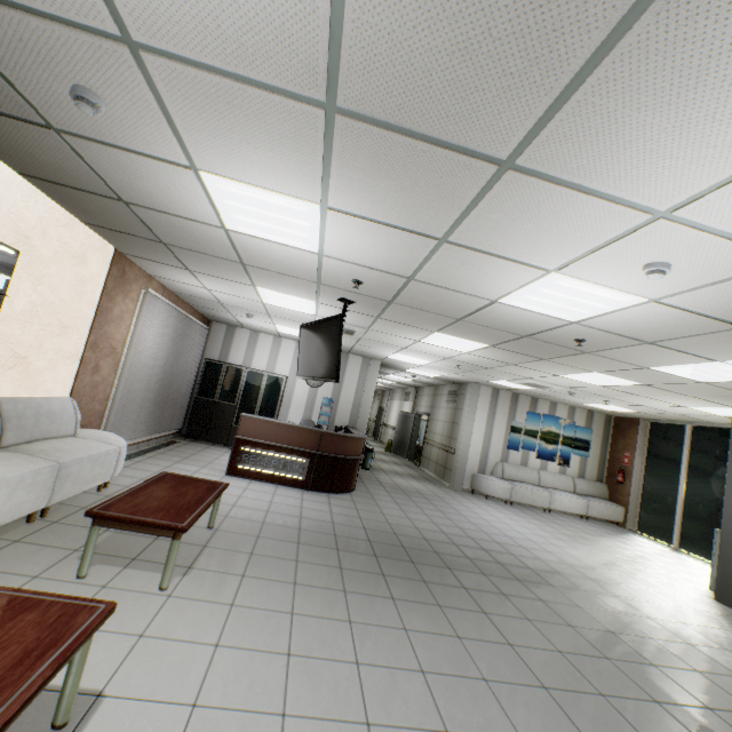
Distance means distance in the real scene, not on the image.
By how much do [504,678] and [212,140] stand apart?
14.6ft

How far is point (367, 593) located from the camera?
12.1 feet

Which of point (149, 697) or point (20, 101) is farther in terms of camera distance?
point (20, 101)

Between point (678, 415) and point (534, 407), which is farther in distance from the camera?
point (534, 407)

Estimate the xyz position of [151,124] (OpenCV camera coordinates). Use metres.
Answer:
(-1.38, -1.56, 2.36)

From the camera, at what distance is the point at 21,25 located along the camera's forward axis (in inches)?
71.7

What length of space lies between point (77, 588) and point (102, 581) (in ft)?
0.58

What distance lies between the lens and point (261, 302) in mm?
6742

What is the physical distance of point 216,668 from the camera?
7.64ft

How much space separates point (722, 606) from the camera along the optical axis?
18.6ft

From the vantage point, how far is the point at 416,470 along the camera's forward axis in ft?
43.9

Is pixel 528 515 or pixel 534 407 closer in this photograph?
pixel 528 515

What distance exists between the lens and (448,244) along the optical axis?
121 inches

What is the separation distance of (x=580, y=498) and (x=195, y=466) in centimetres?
1043

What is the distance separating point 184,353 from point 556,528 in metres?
9.70

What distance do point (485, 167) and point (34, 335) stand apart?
5.06 m

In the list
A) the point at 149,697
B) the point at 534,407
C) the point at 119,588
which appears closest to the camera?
the point at 149,697

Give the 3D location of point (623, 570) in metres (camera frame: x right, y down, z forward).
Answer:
(4.56, 3.61, 6.48)

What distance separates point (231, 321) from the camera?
977 centimetres

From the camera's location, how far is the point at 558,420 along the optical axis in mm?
11719

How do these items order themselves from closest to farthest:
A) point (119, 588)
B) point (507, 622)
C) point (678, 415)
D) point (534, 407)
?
1. point (119, 588)
2. point (507, 622)
3. point (678, 415)
4. point (534, 407)

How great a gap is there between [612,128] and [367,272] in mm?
2674

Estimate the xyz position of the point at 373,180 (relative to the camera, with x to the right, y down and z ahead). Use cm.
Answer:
(5, -123, 243)
